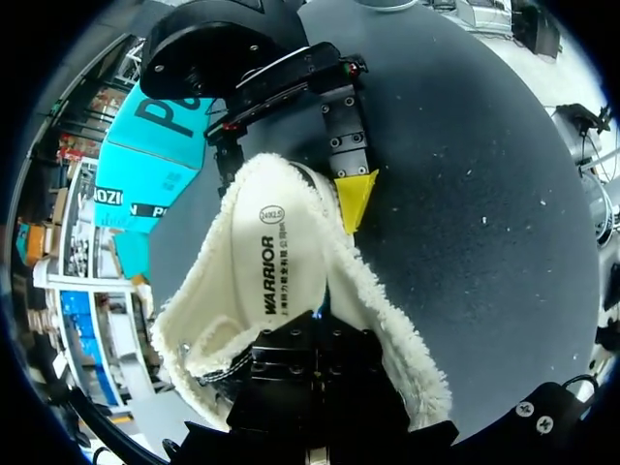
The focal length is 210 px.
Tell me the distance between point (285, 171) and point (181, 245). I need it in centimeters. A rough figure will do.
23 cm
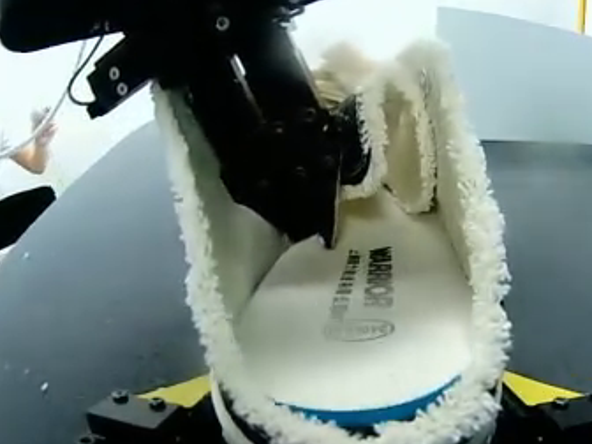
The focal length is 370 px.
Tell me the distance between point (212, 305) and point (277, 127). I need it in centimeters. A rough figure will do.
7 cm
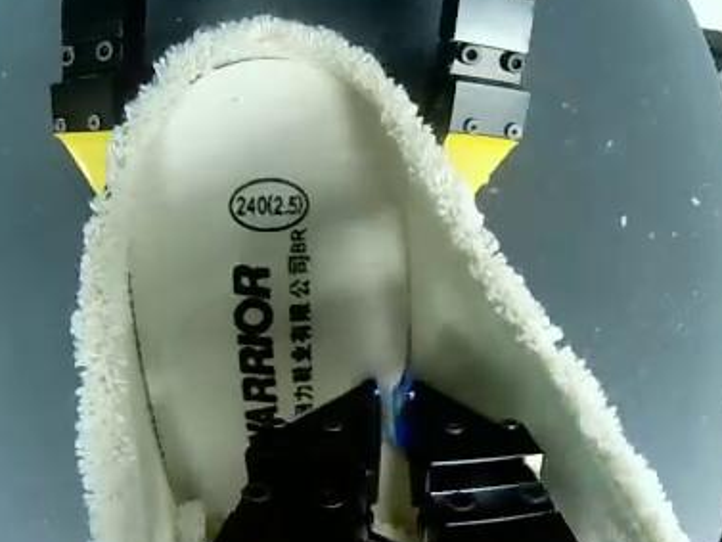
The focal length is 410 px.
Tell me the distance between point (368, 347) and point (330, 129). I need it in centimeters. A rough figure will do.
5 cm
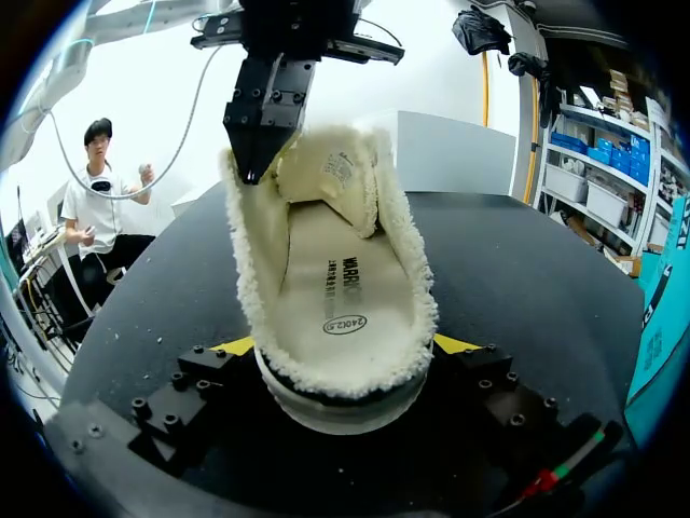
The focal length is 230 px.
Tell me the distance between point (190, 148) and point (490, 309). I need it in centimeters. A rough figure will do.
171 cm
